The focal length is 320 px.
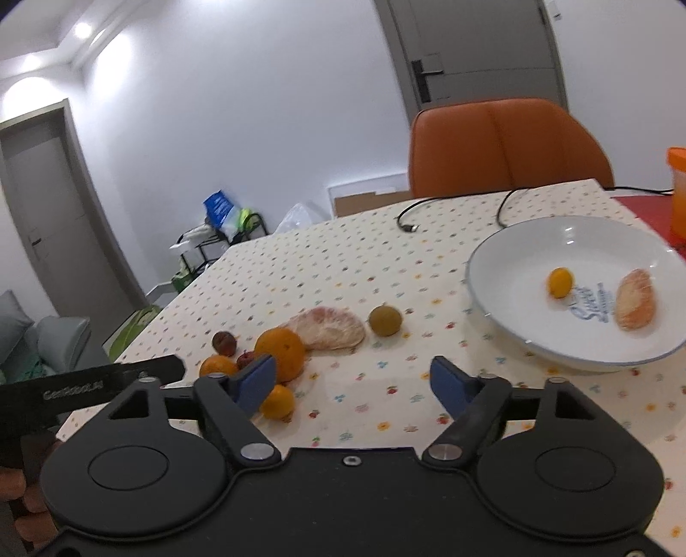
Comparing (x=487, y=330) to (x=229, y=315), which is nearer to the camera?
(x=487, y=330)

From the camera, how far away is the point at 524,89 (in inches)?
47.41

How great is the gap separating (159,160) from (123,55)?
94.7 cm

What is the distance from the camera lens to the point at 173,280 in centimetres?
202.7

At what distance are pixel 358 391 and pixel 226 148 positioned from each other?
6.239 ft

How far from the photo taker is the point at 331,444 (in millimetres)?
180

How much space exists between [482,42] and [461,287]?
1.546 m

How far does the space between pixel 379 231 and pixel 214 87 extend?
1.736 m

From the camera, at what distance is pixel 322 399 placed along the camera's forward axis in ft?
0.707

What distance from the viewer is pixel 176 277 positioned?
202.3cm

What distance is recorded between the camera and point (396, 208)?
19.79 inches

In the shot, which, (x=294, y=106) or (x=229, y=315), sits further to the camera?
(x=294, y=106)

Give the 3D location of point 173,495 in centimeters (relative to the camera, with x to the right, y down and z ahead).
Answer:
(-3.0, 3.6, 3.9)

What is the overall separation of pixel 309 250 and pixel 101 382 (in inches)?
14.20

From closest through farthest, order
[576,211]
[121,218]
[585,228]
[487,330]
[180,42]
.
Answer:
[487,330]
[585,228]
[576,211]
[180,42]
[121,218]

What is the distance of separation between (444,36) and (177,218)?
207.0 centimetres

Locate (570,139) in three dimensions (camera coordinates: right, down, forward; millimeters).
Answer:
(457, -303, 505)

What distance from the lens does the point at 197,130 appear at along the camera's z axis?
1670 mm

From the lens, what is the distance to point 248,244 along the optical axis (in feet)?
1.883

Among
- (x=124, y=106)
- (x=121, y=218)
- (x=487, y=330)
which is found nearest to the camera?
(x=487, y=330)

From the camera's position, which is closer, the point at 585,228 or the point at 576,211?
the point at 585,228

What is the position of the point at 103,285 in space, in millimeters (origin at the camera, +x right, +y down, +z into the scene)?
(-2047, 10, 2055)

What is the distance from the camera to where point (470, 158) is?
556 mm
